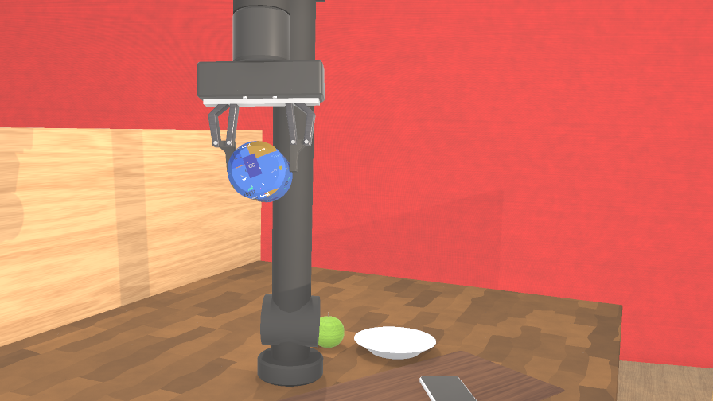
Operator: Depth comparison between point 141,387 and point 201,87: which is farther?
Robot: Point 141,387.
Operator: At what distance from the camera does the jar at 259,172 appear (millimeters)?
Robot: 707 mm.
Operator: The plate at 395,341 and point 4,382: which of them is farther from the lens?
Robot: The plate at 395,341.
Operator: distance from camera to point 250,133 (millimeters)?
Robot: 1988 mm.
Operator: I'd like the distance from the camera to point 294,29. Answer in millimeters.
Robot: 1006 mm.
Operator: How long would a straight line from the jar at 259,172 to point 4,382 be (millimeters)?
Robot: 678 mm.
